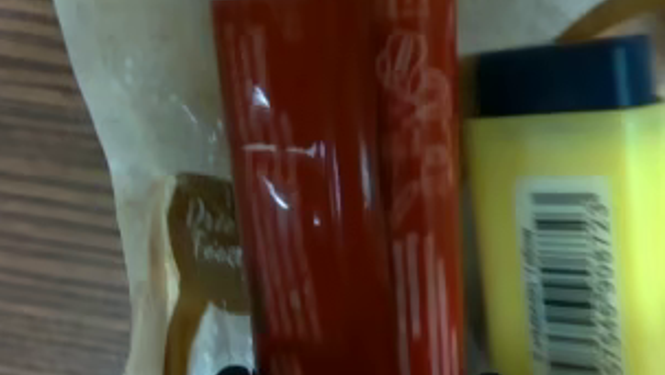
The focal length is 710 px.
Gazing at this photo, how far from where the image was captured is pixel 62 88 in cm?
12.4

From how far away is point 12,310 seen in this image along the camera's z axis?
138 mm

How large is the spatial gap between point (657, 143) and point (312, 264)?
44mm

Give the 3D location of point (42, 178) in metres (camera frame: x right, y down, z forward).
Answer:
(-0.051, -0.002, 0.129)

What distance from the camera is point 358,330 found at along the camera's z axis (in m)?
0.084

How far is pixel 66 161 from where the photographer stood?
0.128m

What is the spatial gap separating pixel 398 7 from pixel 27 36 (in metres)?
0.073

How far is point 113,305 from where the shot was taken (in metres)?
0.135

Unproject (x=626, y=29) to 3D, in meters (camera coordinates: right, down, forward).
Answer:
(0.045, -0.024, 0.106)

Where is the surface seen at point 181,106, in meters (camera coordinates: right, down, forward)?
(-0.025, -0.014, 0.119)

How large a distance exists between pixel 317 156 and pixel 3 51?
0.234 feet

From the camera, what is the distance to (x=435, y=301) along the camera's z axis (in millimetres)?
84

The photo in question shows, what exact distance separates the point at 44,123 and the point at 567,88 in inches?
3.50

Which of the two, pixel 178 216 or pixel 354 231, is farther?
pixel 178 216

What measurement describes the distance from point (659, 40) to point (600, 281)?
0.043 meters

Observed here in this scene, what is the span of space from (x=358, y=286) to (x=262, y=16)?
33 millimetres

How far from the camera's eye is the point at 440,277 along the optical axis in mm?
84

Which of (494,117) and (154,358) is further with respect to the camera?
(154,358)

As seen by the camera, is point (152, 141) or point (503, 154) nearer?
point (503, 154)

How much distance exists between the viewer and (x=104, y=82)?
12.1cm

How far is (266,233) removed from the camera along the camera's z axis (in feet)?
0.280
